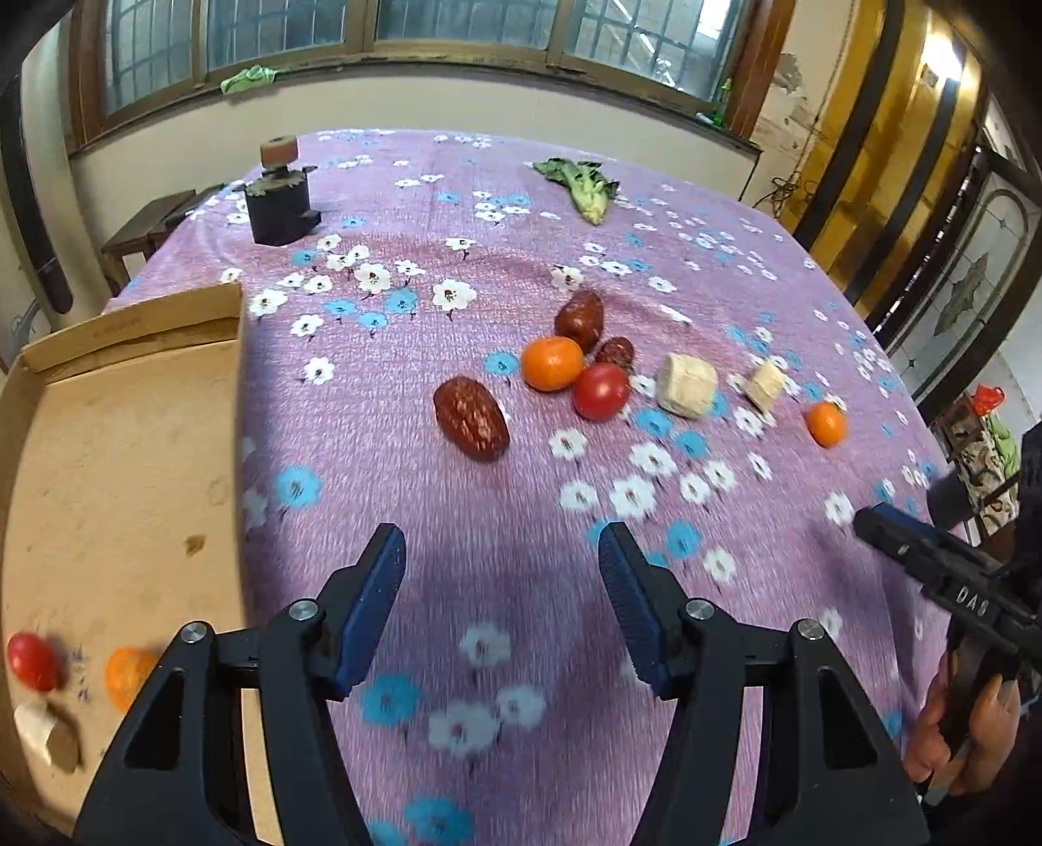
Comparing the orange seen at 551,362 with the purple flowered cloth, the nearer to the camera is the purple flowered cloth.
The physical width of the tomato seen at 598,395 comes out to 2.8 centimetres.
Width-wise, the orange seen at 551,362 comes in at 3.3 centimetres.
